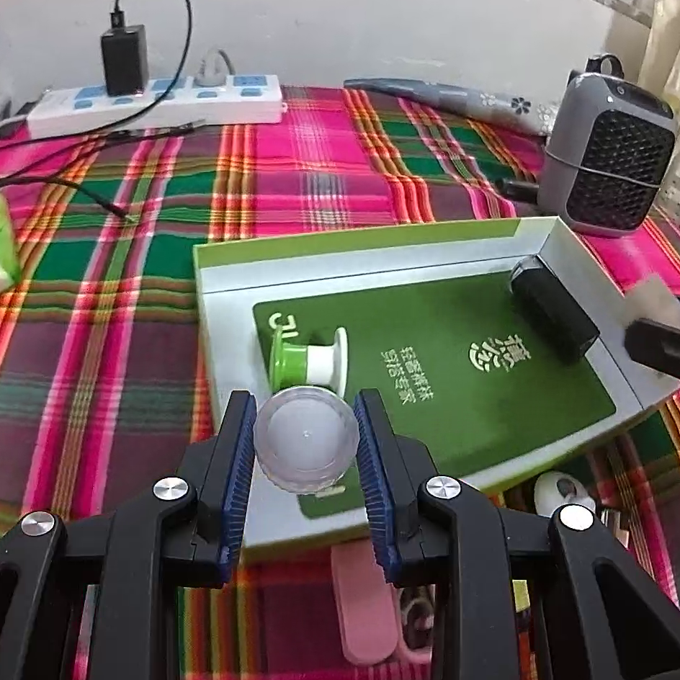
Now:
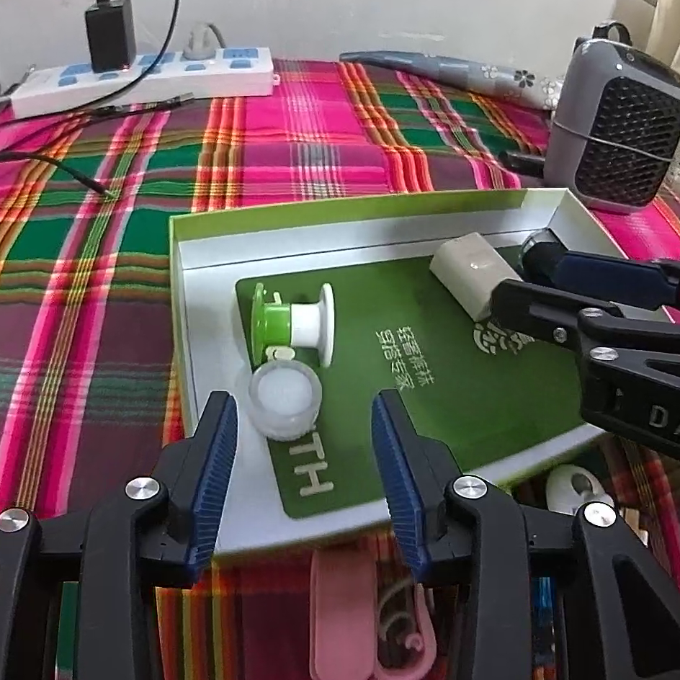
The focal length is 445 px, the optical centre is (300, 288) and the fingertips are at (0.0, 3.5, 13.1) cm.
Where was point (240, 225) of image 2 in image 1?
[259, 253]
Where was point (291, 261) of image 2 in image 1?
[305, 286]
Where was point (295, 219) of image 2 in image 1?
[310, 248]
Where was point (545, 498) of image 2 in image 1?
[533, 501]
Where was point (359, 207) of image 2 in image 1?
[368, 236]
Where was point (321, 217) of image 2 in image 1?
[333, 246]
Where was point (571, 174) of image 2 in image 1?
[563, 202]
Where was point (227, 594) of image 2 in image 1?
[252, 586]
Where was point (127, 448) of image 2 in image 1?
[158, 457]
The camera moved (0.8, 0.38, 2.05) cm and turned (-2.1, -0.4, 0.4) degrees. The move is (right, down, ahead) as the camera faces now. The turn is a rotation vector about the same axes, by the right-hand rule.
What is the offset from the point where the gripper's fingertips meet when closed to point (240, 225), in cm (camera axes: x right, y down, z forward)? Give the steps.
Same point in image 1: (259, 253)
Lens distortion: small
Without the rotation = (259, 253) rotated by (2.1, 0.4, -0.4) degrees = (262, 237)
Parallax in x = 262 - 240 = 22 px
Pixels from centre = 262 - 300 = -38 px
Depth = (focal length · move right - pixels from centre · move ahead) / parallax = (445 · 0.8 - (-38) · 2.05) / 22 = (356 - (-77.9)) / 22 = 433.9 / 22 = 19.7 cm
Right of the camera = (x - centre x) · depth / focal length = (240 - 300) · 19.7 / 445 = -2.7 cm
Down from the camera = (y - centre y) · depth / focal length = (225 - 288) · 19.7 / 445 = -2.8 cm
From the fingertips = (right, down, depth) - fingertips = (-2.7, -2.8, 19.7) - (0.0, 3.5, 13.1) = (-2.7, -6.3, 6.6) cm
Between the fingers? no
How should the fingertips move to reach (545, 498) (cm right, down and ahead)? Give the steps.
Same point in image 1: (533, 501)
Lens distortion: too large to triangulate
Estimated depth ≈ 13.5 cm
Right of the camera ≈ 9.2 cm
Down from the camera ≈ 7.9 cm
From the fingertips = (right, down, depth) - fingertips = (9.2, 7.9, 13.5) - (0.0, 3.5, 13.1) = (9.2, 4.4, 0.4) cm
Between the fingers? no
